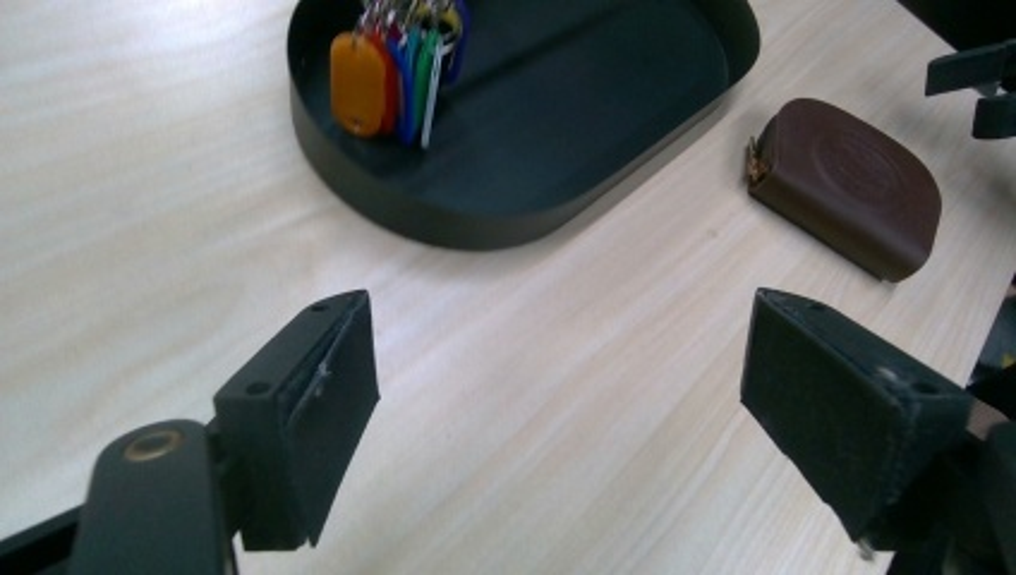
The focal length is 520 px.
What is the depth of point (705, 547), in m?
0.199
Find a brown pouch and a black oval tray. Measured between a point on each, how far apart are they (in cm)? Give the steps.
Brown pouch: at (837, 178), depth: about 28.1 cm
Black oval tray: at (595, 77), depth: about 29.6 cm
Offset in the image plane: about 14.3 cm
Depth offset = 29.6 - 28.1 = 1.5 cm
Straight-line distance = sqrt(offset in the image plane^2 + depth offset^2) = sqrt(14.3^2 + 1.5^2) = 14.4 cm
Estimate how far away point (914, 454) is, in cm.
6.4
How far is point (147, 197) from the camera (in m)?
0.193
